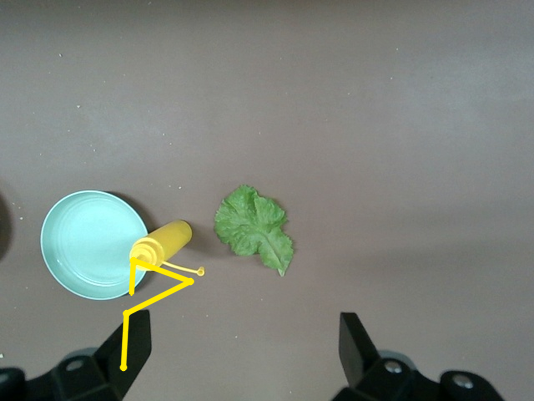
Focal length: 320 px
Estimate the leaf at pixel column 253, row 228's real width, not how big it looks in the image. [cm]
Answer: 14.2 centimetres
